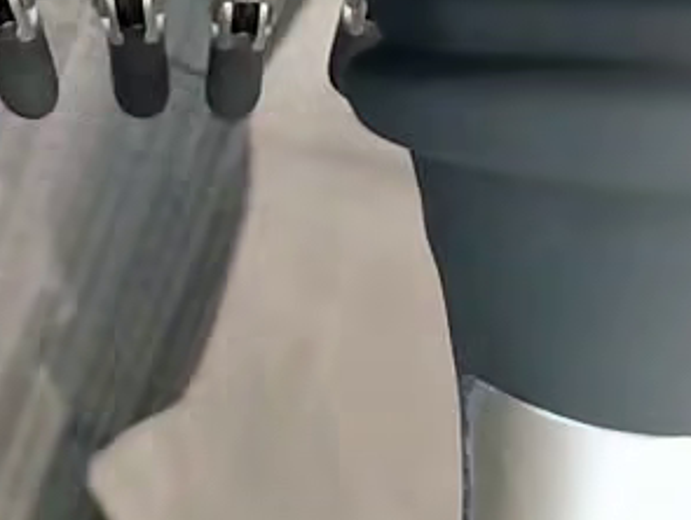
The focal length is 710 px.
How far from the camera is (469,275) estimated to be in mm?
64

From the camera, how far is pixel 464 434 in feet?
0.242

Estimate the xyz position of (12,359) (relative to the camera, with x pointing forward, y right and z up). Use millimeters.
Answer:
(553, -276, -84)

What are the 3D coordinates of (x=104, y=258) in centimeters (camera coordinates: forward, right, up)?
(57.2, -20.3, 0.1)

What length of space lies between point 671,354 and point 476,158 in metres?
0.020

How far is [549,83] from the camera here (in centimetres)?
5.2

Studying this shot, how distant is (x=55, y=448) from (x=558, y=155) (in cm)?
61.4

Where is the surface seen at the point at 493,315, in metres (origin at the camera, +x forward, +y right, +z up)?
(0.064, 0.012, -0.005)

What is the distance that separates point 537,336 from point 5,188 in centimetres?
55.1

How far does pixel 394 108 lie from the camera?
0.193ft

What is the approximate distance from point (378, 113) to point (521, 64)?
0.012 m

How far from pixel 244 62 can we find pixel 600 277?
0.121 meters

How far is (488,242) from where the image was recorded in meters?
0.061

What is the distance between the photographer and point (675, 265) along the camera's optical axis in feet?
0.182

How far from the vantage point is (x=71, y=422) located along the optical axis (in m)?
0.583

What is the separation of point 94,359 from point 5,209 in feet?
0.486

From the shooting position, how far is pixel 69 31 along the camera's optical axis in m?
0.527

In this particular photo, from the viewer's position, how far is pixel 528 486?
6.7 cm
